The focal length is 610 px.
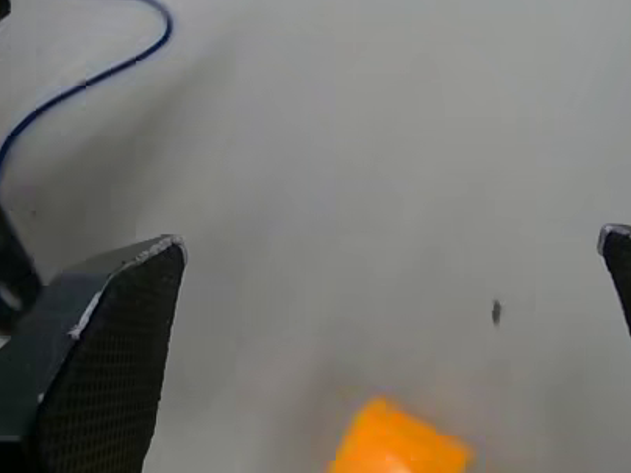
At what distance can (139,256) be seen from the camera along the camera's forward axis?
87 mm

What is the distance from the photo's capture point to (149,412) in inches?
3.48

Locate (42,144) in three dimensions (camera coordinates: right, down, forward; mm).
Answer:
(-116, -40, 262)

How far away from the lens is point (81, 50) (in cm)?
28.9

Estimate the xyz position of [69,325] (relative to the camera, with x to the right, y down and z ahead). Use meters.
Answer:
(-0.027, 0.010, 0.067)

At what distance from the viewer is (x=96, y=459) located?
6.9 cm

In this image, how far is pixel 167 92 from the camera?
26.6 centimetres

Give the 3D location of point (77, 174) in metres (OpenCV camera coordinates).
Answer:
(-0.097, -0.026, 0.250)

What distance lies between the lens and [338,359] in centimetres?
19.0

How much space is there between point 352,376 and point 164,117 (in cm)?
13.9

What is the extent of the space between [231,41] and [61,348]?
235mm

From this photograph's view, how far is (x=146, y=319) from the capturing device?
0.086m

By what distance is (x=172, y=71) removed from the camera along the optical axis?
0.894 feet

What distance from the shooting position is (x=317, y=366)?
189 millimetres

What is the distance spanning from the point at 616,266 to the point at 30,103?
0.260 m
